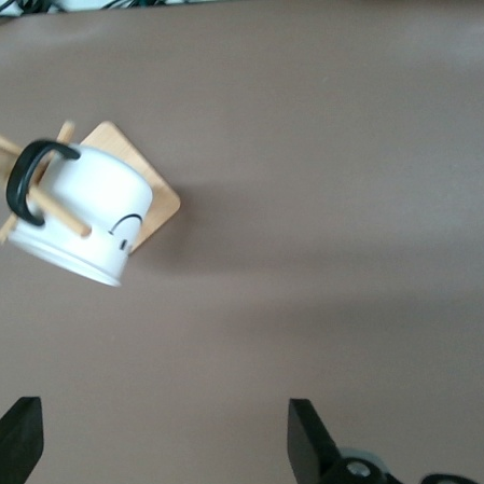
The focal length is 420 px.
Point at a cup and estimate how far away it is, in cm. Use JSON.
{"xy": [92, 183], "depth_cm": 30.3}
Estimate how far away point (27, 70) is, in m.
0.591
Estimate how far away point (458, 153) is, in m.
0.565
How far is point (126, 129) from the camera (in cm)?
58.8
